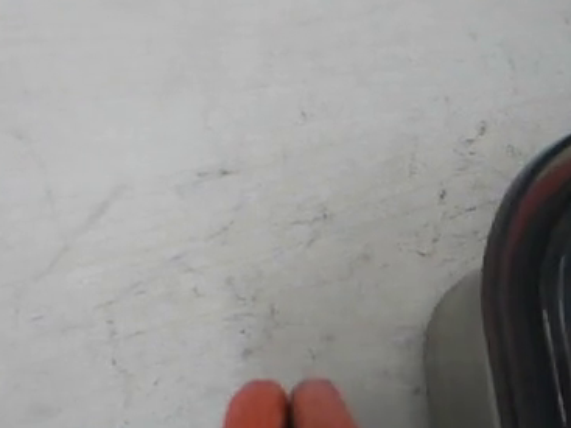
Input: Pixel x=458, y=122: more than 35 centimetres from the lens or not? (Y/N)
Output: N
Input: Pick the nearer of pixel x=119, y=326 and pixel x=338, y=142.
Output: Pixel x=119, y=326
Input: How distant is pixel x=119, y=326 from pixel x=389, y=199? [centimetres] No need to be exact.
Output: 9 centimetres
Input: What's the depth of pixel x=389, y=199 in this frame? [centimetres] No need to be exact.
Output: 24 centimetres
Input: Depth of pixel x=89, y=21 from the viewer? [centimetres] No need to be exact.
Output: 22 centimetres
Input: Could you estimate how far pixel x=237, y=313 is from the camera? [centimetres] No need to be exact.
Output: 21 centimetres
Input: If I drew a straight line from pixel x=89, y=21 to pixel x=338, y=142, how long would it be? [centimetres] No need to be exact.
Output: 8 centimetres
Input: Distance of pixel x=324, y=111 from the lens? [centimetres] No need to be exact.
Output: 24 centimetres
